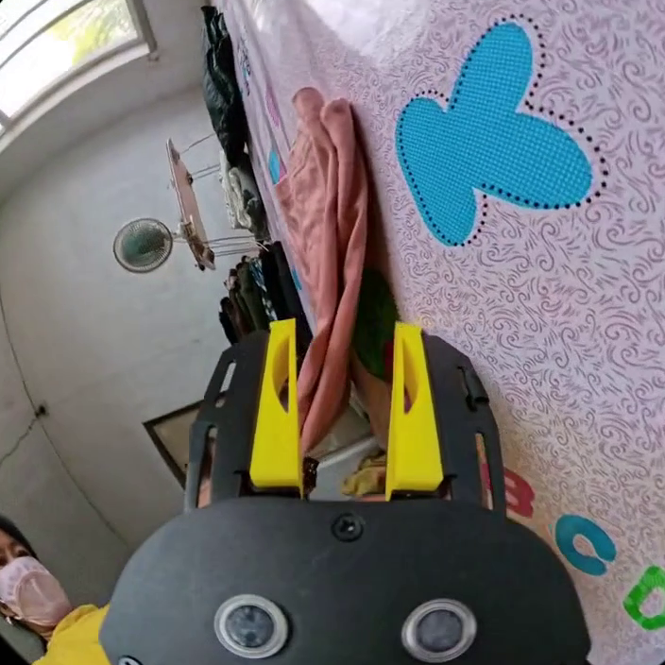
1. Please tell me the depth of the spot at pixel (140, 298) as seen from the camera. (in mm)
1718 mm
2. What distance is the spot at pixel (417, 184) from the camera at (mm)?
130 mm
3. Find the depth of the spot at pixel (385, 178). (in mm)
154 mm
